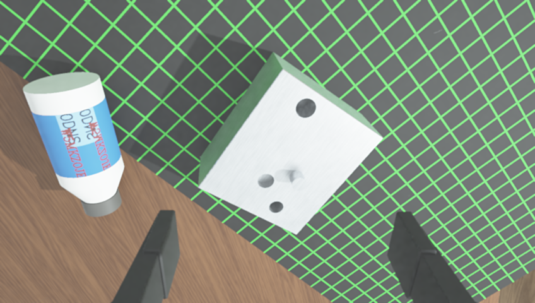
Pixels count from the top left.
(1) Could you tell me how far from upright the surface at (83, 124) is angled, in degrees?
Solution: approx. 56°
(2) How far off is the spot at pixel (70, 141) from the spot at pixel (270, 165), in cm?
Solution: approx. 14.5 cm
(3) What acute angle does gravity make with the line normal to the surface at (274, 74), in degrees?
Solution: approx. 90°
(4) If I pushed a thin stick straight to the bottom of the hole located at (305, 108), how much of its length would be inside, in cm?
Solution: approx. 2.0 cm
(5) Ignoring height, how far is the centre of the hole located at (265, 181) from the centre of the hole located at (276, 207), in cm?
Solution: approx. 2.9 cm
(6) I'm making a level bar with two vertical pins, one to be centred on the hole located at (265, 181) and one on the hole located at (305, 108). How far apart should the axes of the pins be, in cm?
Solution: approx. 6.8 cm
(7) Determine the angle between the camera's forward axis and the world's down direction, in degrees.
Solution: approx. 30°
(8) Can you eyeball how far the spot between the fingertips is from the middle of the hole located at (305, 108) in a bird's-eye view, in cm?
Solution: approx. 4.1 cm
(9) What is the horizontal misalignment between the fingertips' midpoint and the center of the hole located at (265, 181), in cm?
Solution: approx. 7.1 cm
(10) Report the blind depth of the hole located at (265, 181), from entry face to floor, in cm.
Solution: approx. 0.8 cm
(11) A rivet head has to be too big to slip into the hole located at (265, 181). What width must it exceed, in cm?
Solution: approx. 1.4 cm
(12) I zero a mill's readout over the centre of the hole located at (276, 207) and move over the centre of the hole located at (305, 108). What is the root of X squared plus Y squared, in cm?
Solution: approx. 9.1 cm
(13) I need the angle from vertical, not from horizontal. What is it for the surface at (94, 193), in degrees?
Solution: approx. 58°
